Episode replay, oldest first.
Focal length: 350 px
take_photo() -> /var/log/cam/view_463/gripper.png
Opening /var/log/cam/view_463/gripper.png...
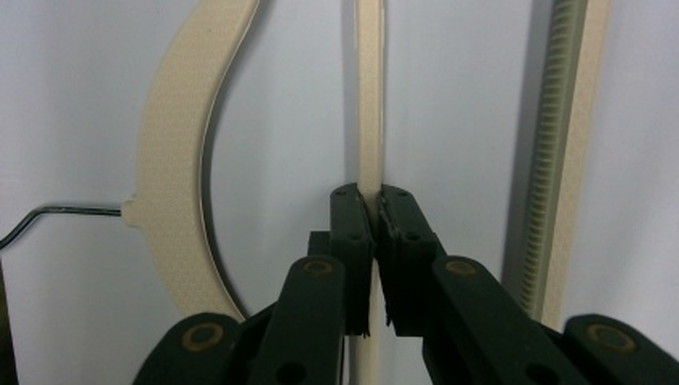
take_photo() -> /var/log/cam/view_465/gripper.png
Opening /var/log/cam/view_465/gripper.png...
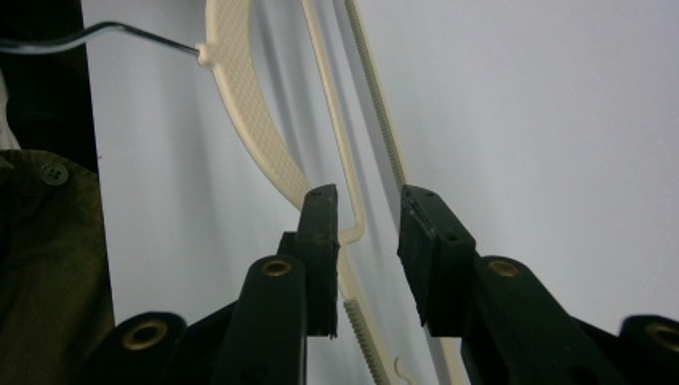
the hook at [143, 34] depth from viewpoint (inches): 8.7
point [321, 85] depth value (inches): 9.0
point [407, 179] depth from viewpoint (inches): 8.8
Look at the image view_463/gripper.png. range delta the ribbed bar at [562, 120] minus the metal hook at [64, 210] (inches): -1.0
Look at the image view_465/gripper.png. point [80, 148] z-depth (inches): 9.5
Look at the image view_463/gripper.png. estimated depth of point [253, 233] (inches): 3.9
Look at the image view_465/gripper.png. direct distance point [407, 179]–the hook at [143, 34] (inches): 7.6
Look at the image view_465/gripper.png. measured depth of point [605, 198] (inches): 9.4
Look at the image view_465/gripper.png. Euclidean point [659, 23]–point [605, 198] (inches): 6.1
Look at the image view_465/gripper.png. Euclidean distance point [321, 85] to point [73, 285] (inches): 8.3
